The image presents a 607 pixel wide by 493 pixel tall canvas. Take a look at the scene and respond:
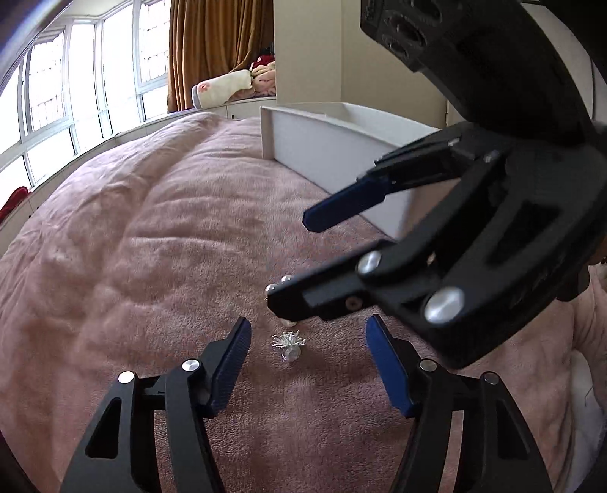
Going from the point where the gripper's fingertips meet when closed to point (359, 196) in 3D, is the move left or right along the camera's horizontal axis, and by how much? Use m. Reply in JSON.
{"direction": "right", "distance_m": 0.032}

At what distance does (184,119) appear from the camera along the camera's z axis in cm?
57.7

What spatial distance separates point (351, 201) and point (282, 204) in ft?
0.416

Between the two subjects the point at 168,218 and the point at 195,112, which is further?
the point at 195,112

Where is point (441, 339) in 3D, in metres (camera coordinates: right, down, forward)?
(0.029, 0.017, 0.042)

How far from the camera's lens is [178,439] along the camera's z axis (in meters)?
0.042

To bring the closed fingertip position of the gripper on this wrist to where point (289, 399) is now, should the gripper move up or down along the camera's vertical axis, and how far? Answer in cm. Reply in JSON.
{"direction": "down", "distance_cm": 4.2}

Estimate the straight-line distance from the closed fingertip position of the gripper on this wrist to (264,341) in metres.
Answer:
0.031

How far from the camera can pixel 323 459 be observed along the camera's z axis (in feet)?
0.289

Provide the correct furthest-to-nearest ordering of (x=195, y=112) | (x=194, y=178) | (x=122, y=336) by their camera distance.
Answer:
(x=195, y=112) → (x=194, y=178) → (x=122, y=336)

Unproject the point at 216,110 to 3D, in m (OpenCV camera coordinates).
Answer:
(-0.663, -1.110, 1.361)

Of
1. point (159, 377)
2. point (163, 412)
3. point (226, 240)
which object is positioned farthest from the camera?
point (226, 240)

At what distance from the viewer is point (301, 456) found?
0.089 metres

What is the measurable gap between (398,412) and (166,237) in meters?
0.234

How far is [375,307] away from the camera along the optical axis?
0.535 ft

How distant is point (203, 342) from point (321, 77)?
145.4cm

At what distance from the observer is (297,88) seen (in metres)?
1.087

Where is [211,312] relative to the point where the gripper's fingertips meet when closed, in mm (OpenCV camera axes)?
(-64, -1, 15)

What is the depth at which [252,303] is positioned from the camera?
0.516 feet

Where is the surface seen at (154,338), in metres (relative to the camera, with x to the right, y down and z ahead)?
(-0.098, 0.050, 0.123)

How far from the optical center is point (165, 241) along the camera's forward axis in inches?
7.40

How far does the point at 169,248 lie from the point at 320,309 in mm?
165

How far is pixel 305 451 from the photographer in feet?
0.299

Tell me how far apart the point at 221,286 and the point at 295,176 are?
217 mm

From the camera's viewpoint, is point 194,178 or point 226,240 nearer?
point 226,240

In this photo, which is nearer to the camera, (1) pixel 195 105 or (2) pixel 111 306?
(2) pixel 111 306

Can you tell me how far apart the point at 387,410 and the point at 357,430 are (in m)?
0.022
